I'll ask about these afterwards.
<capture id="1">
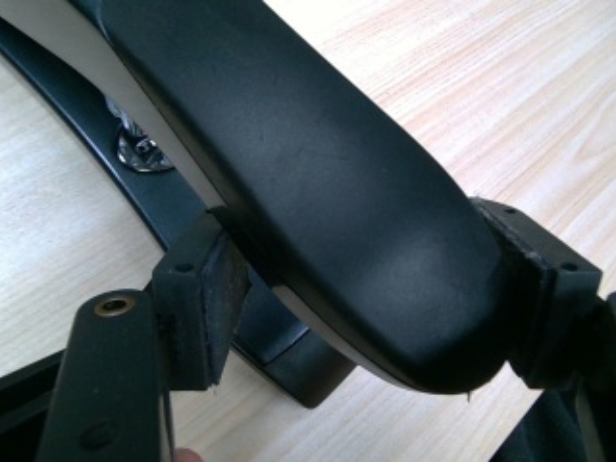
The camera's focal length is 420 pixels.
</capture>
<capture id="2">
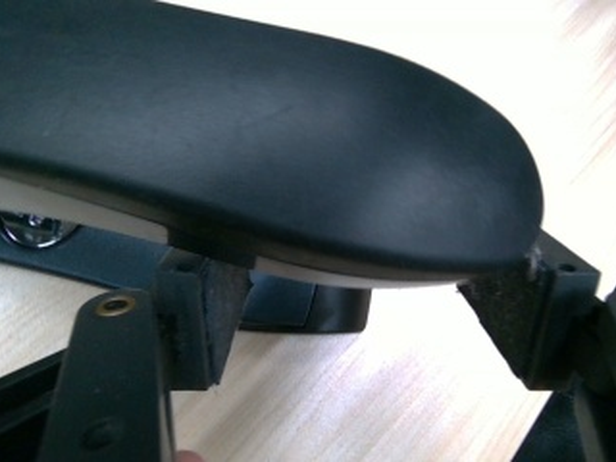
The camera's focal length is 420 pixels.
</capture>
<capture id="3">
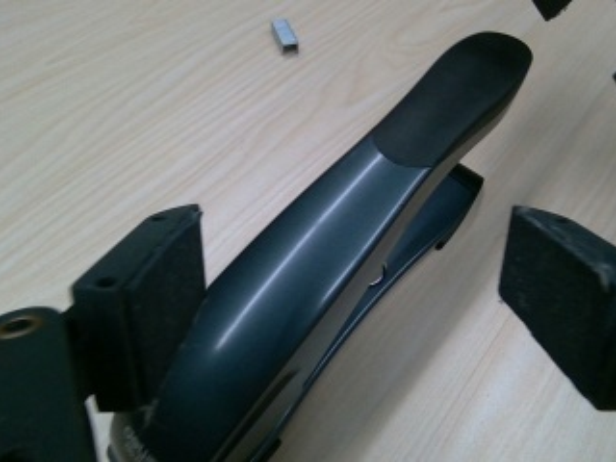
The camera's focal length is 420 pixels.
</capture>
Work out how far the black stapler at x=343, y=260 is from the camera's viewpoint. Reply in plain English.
Close to 13.6 centimetres.
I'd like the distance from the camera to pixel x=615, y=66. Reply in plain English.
33.4 centimetres.
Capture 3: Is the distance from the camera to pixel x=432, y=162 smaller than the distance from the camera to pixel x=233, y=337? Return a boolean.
false
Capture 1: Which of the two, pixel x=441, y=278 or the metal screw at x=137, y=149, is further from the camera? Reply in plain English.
That's the metal screw at x=137, y=149.
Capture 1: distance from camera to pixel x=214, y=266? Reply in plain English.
It's roughly 8.2 centimetres from the lens.
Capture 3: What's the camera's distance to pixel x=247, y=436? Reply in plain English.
13.3 centimetres, roughly.
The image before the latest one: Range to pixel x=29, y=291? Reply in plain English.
Roughly 13.1 centimetres from the viewpoint.
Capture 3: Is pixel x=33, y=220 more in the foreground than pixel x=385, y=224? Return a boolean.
false
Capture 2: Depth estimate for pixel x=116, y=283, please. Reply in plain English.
That's 12.3 centimetres.
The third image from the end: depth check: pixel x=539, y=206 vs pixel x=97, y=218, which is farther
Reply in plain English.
Pixel x=539, y=206 is further away.
